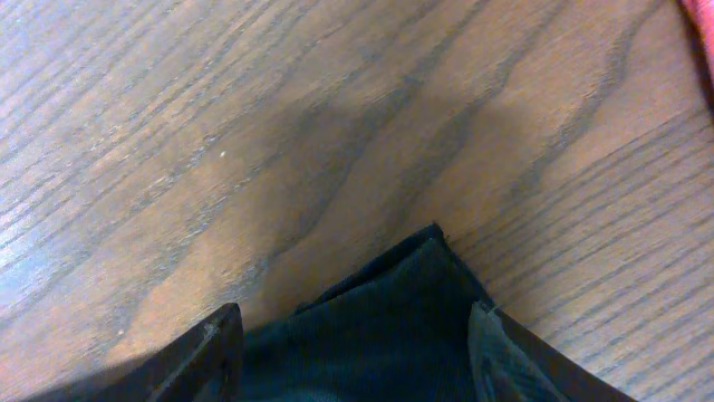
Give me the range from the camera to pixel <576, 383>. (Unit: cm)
6.0cm, roughly.
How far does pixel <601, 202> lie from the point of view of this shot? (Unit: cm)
The camera is 9.6cm from pixel <601, 202>.
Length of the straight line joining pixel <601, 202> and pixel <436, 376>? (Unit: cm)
It comes to 6.6cm.
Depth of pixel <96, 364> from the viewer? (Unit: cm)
Somewhere near 12.3cm.
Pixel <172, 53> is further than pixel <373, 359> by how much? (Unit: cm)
Close to 2.2cm.
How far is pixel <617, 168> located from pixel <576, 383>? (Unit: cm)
Approximately 6.2cm.
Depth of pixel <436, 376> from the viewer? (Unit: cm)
Somewhere near 10.2cm.
